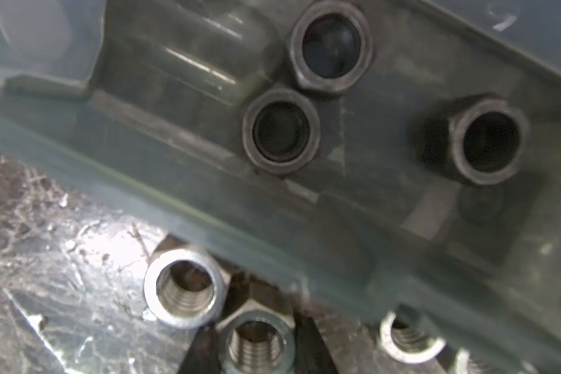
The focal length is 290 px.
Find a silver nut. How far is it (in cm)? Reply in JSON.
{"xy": [187, 279], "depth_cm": 9.6}
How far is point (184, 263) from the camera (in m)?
0.10
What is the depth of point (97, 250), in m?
0.10
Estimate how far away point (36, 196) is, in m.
0.09
